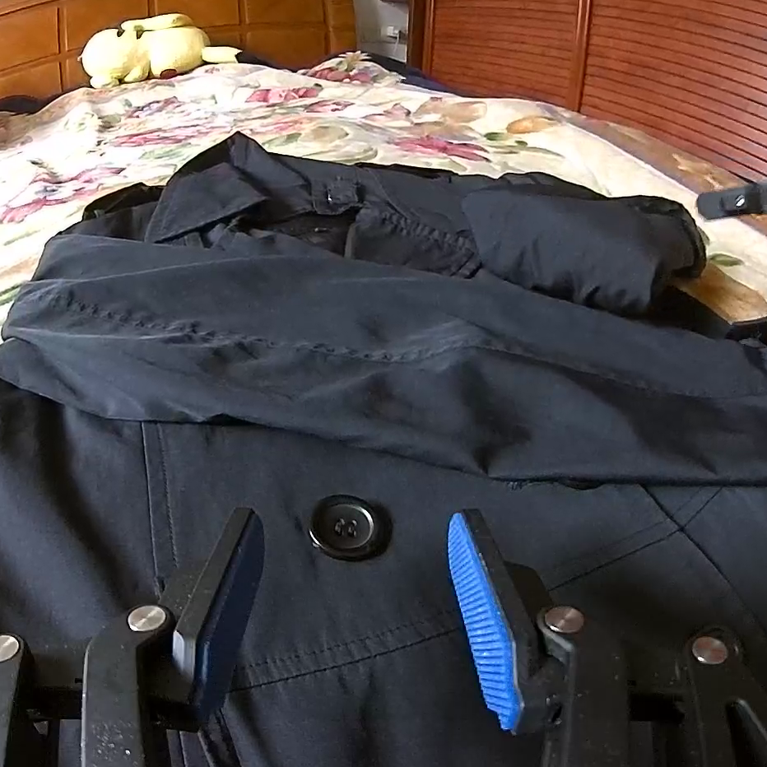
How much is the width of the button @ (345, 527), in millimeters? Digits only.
23

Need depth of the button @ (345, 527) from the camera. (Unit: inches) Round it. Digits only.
6

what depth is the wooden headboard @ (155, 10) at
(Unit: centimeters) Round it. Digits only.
117

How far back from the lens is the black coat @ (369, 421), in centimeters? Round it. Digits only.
19

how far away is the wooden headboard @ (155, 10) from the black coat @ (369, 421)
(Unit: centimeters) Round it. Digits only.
171

